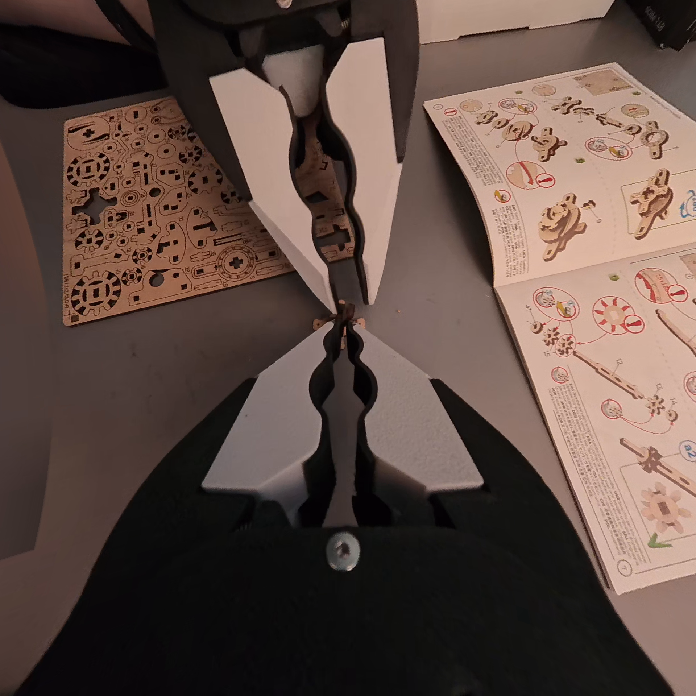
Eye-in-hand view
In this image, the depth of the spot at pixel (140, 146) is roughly 20.7 centimeters.
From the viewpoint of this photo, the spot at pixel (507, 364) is 16.0 centimeters away.
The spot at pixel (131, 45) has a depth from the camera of 21.3 centimeters.
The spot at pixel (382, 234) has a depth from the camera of 13.6 centimeters.
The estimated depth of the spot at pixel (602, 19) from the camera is 22.1 centimeters.
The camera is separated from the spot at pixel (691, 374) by 15.3 centimeters.
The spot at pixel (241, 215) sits 18.9 centimeters from the camera.
